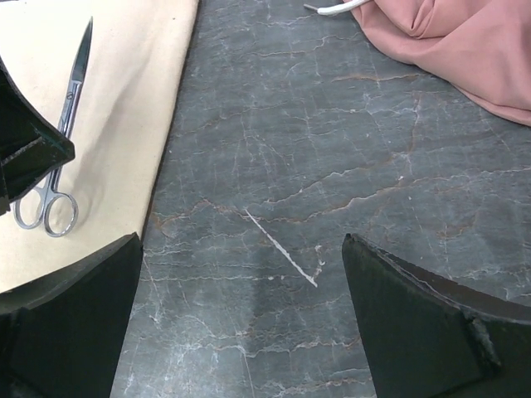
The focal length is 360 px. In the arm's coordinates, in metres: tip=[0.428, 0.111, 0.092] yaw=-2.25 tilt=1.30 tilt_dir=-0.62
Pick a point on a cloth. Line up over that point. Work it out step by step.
Cloth: pixel (511, 49)
Where the gripper would land: (268, 277)
Gap right in the picture ≈ 0.152 m
Gap up in the picture ≈ 0.122 m
Picture right, in the arm's axes = (cos(yaw), sin(yaw)) = (cos(-2.25), sin(-2.25)) = (-0.628, -0.778)
Picture up, in the arm's axes = (-sin(yaw), cos(yaw)) = (0.778, -0.628)
Move = gap right × picture right + gap up × picture up = 0.152 × (-0.628, -0.778) + 0.122 × (0.778, -0.628) = (-0.001, -0.195) m
New position = tip + move = (0.428, 0.111) + (-0.001, -0.195) = (0.427, -0.084) m
Length of the move = √((-0.001)² + (-0.195)²) = 0.195 m
Already lined up (within 0.02 m)? 0.195 ≥ 0.02, so no
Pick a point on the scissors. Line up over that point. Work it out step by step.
Scissors: pixel (47, 191)
Where the gripper would land: (268, 277)
Gap right in the picture ≈ -0.169 m
Gap up in the picture ≈ 0.071 m
Picture right, in the arm's axes = (cos(yaw), sin(yaw)) = (cos(-2.25), sin(-2.25)) = (-0.628, -0.778)
Picture up, in the arm's axes = (-sin(yaw), cos(yaw)) = (0.778, -0.628)
Move = gap right × picture right + gap up × picture up = -0.169 × (-0.628, -0.778) + 0.071 × (0.778, -0.628) = (0.161, 0.087) m
New position = tip + move = (0.428, 0.111) + (0.161, 0.087) = (0.589, 0.198) m
Length of the move = √(0.161² + 0.087²) = 0.183 m
Already lined up (within 0.02 m)? 0.183 ≥ 0.02, so no
